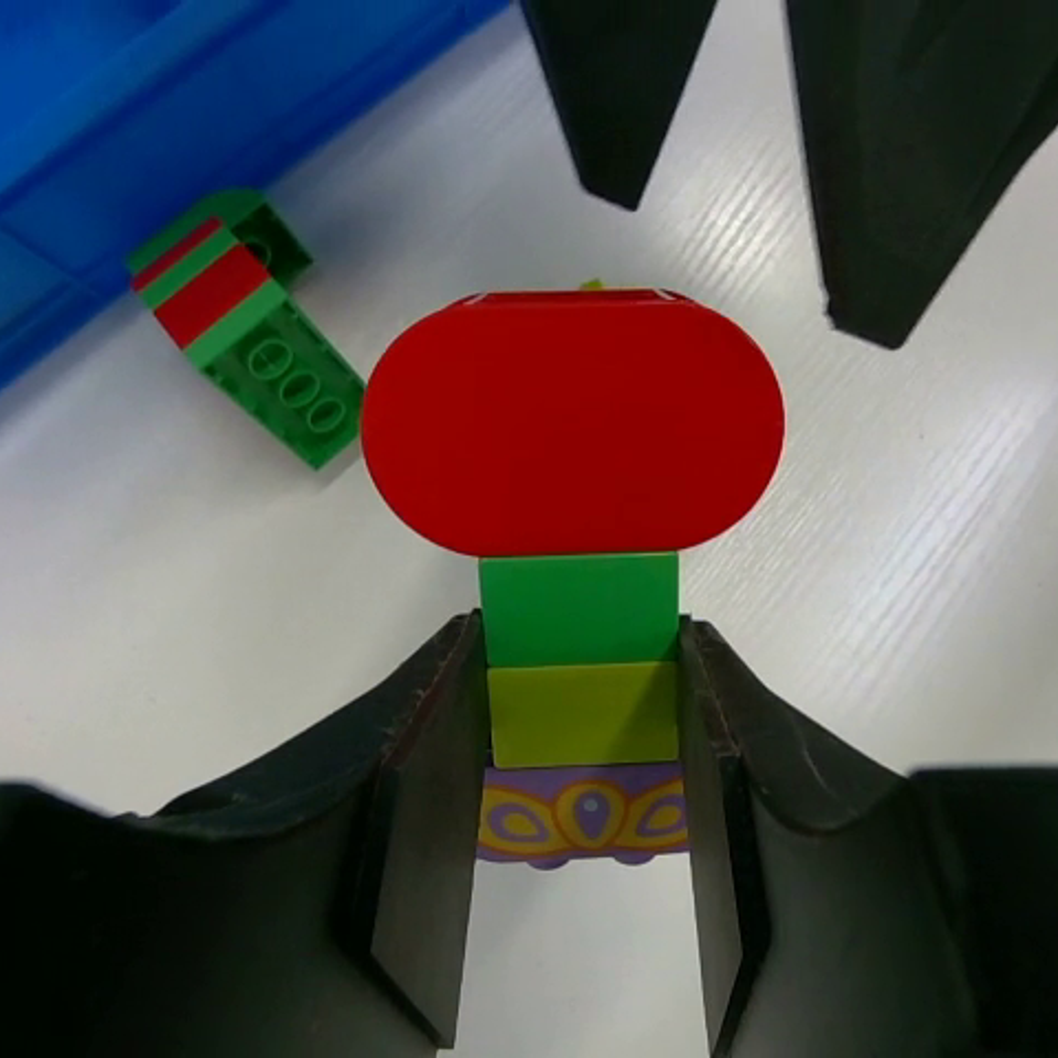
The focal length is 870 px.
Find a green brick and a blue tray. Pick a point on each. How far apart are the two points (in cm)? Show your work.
Green brick: at (563, 607), depth ≈ 13.8 cm
Blue tray: at (73, 122), depth ≈ 21.7 cm
Difference across the image ≈ 17.4 cm
Depth difference = 21.7 - 13.8 = 7.9 cm
Straight-line distance = sqrt(difference across the image^2 + depth difference^2) = sqrt(17.4^2 + 7.9^2) = 19.1 cm
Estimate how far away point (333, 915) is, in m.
0.067
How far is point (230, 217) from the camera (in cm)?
26.8
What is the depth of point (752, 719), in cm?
9.6
